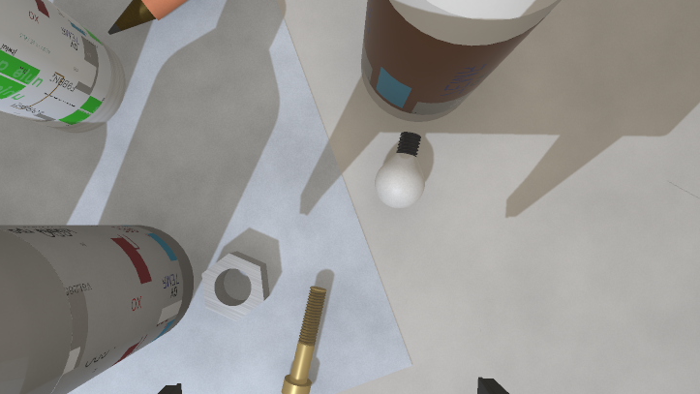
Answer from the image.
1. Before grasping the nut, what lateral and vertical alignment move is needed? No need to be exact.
Left by 6 cm; up by 1 cm.
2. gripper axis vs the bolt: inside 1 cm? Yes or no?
No.
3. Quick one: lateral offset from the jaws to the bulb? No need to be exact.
Right by 4 cm.
